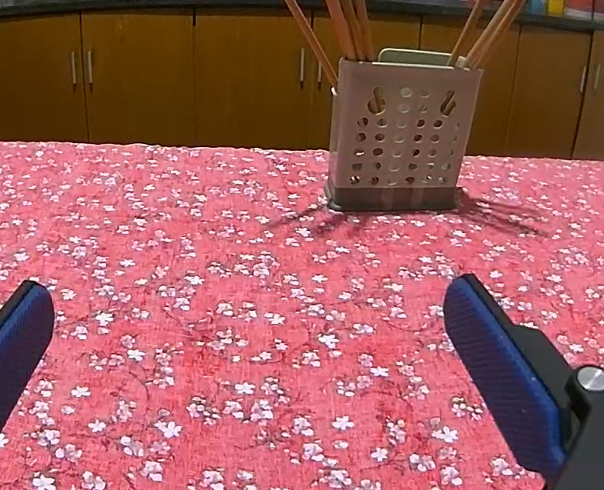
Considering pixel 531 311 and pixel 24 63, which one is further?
pixel 24 63

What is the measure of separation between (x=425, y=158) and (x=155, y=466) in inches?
13.71

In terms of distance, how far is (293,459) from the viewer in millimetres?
223

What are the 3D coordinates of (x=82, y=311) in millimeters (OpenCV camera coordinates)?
(-147, 51, 296)

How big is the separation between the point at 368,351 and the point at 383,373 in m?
0.019

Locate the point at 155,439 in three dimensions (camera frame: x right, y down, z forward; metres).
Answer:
(-0.072, 0.104, 0.223)

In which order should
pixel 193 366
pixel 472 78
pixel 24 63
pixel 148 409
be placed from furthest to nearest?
pixel 24 63 → pixel 472 78 → pixel 193 366 → pixel 148 409

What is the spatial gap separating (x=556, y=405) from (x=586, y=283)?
13.64 inches

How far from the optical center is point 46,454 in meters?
0.199

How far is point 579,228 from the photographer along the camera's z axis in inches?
17.27

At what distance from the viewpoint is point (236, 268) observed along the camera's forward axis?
1.182 ft

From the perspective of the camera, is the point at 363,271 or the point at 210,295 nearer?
the point at 210,295

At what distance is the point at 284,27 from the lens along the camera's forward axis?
138.4 centimetres

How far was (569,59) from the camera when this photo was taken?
157.4cm

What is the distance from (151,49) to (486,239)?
130.3 centimetres

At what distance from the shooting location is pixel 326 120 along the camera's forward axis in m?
1.580

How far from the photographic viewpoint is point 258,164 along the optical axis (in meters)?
0.526

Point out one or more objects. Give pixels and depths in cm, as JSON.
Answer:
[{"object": "red floral cloth", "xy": [220, 337], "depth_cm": 29.4}, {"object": "beige perforated utensil holder", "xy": [399, 131], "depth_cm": 41.1}]
